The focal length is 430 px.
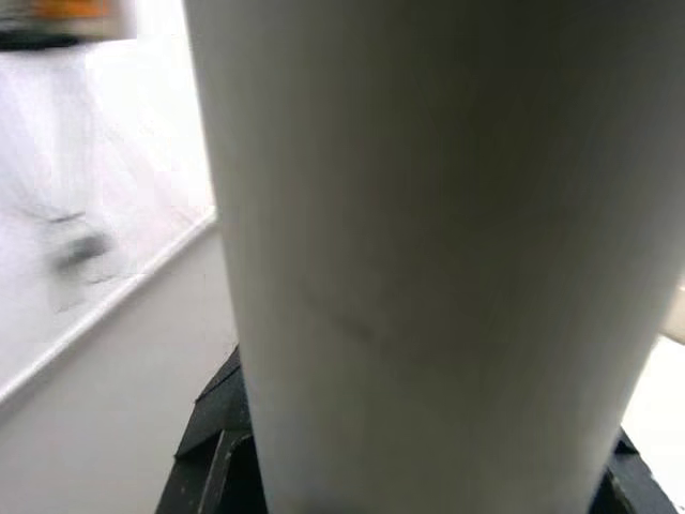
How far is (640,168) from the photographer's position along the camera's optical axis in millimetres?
45

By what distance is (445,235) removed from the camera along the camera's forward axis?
0.05 metres

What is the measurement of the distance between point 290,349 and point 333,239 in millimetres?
17

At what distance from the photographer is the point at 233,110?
0.157ft

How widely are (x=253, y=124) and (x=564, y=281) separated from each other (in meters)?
0.04

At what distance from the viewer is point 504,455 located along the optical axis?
5.6cm

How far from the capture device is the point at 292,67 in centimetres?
4.4

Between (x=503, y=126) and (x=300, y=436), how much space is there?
4.7 centimetres

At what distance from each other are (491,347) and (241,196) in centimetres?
3.4

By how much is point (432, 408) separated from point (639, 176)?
3.5 centimetres

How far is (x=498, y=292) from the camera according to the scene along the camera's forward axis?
4.8 centimetres

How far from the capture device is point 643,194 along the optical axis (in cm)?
4.6

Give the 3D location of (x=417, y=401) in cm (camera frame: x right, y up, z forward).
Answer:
(0.9, -1.8, 5.3)

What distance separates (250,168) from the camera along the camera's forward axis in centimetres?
4.9

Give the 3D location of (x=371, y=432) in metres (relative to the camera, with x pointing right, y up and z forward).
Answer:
(0.004, -0.023, 0.056)

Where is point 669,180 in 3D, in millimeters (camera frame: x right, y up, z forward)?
(35, 8, 47)

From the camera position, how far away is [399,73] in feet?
0.14

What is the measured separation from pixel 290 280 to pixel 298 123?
18 millimetres
